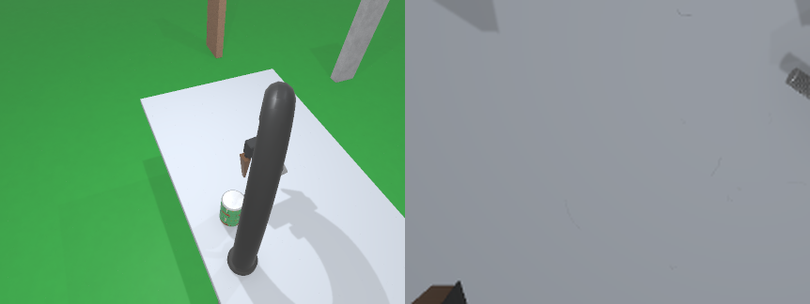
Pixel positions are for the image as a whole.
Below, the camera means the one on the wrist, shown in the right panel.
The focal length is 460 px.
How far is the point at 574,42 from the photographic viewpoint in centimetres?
19.7

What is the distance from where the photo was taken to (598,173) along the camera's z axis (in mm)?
222

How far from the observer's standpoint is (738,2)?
0.580 ft

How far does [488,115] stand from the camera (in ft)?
0.719

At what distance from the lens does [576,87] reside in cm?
20.5

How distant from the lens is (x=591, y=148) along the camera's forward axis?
8.53 inches
